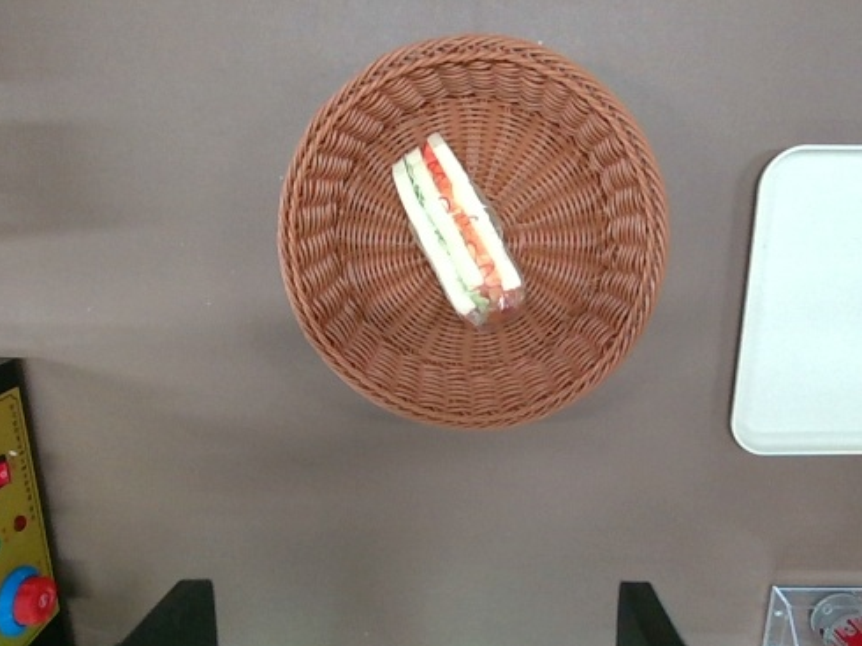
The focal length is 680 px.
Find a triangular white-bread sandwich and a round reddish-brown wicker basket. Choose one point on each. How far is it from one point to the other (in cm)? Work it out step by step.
Triangular white-bread sandwich: pixel (460, 229), depth ≈ 46.6 cm
Round reddish-brown wicker basket: pixel (593, 319), depth ≈ 55.7 cm
Offset across the image ≈ 12.0 cm
Depth offset = 55.7 − 46.6 = 9.1 cm
Straight-line distance = √(offset across the image² + depth offset²) = √(12.0² + 9.1²) = 15.1 cm
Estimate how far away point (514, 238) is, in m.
0.546
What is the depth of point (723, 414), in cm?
60.9
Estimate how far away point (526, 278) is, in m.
0.556
